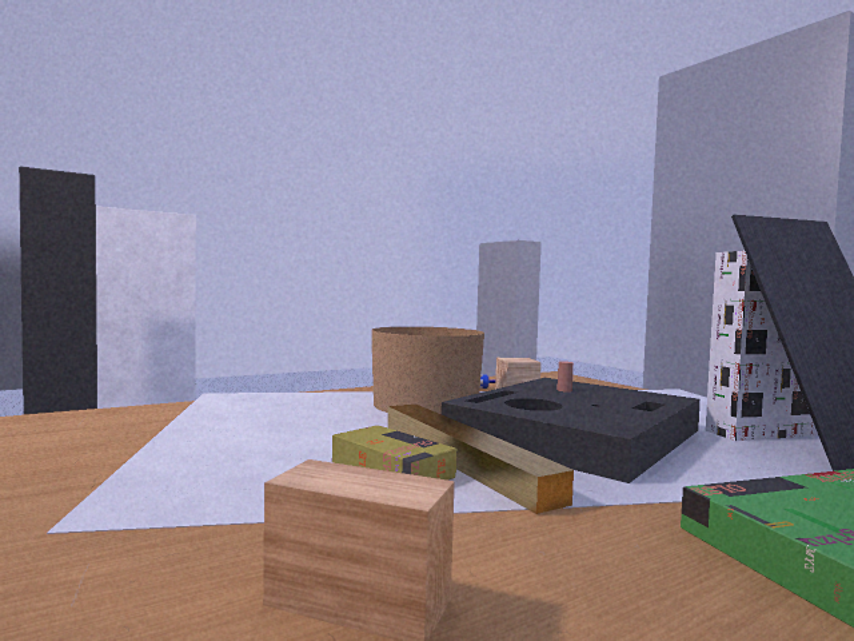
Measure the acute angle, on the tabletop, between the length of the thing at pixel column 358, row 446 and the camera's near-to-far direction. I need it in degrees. 46
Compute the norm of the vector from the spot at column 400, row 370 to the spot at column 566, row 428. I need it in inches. 8.4
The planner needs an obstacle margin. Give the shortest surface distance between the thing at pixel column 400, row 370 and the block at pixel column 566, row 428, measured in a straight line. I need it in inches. 1.3
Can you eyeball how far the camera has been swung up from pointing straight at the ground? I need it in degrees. 86
